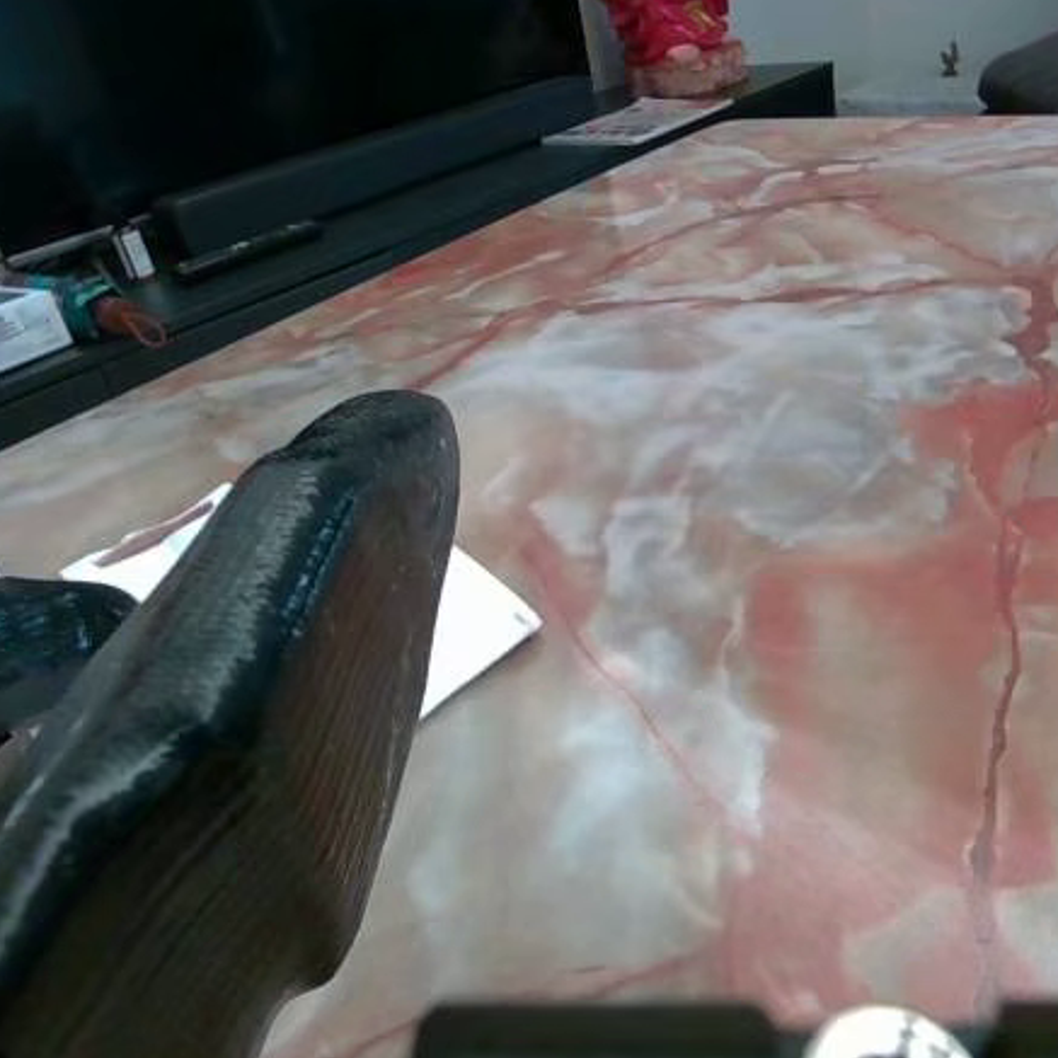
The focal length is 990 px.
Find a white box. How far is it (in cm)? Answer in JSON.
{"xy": [20, 328], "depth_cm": 101.4}
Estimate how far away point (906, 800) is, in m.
0.186
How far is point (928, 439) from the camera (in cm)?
30.2
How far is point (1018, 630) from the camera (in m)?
0.222
